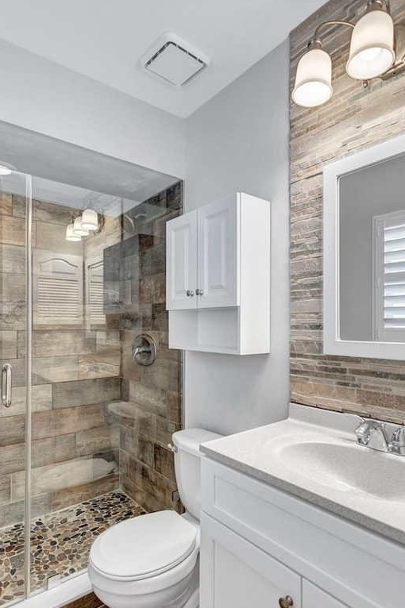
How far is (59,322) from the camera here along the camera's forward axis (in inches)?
75.3

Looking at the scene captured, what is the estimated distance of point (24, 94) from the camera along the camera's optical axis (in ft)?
5.57

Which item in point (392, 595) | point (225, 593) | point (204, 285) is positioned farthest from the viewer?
point (204, 285)

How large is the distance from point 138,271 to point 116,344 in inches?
17.0

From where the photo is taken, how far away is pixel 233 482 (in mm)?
1040

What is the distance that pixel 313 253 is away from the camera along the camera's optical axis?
1448 mm

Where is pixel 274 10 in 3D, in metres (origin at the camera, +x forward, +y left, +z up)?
(1.49, -0.28, 1.12)

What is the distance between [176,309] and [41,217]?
0.79 m

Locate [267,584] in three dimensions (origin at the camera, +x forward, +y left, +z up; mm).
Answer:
(936, -167, -725)

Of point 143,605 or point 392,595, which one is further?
point 143,605

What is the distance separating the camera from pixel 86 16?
1533mm

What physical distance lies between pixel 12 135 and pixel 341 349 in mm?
1635

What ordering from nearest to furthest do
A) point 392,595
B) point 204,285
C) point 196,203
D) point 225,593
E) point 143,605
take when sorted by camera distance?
point 392,595, point 225,593, point 143,605, point 204,285, point 196,203

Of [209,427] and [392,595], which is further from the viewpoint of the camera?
[209,427]

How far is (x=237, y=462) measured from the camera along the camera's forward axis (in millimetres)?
1022

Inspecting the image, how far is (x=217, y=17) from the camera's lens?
1520mm

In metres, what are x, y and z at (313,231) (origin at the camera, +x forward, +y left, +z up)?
(1.45, -0.43, 0.28)

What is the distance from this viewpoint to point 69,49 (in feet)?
5.57

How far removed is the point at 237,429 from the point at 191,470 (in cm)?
28

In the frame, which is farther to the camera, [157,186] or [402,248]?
[157,186]

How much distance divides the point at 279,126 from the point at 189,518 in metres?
1.81

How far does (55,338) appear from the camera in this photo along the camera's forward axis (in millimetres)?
1902

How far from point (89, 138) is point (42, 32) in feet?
1.38
